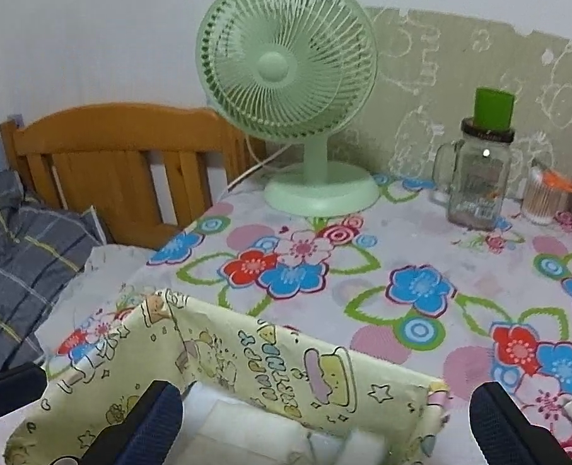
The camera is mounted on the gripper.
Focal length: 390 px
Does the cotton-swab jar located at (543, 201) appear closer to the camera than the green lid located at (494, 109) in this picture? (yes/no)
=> No.
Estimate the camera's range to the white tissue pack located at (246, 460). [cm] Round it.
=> 21 centimetres.
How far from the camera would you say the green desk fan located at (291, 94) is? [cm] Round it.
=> 42 centimetres.
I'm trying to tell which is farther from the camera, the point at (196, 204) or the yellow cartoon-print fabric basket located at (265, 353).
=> The point at (196, 204).
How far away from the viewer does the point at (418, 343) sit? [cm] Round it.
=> 33 centimetres.
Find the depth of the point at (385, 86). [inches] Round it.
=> 23 inches.
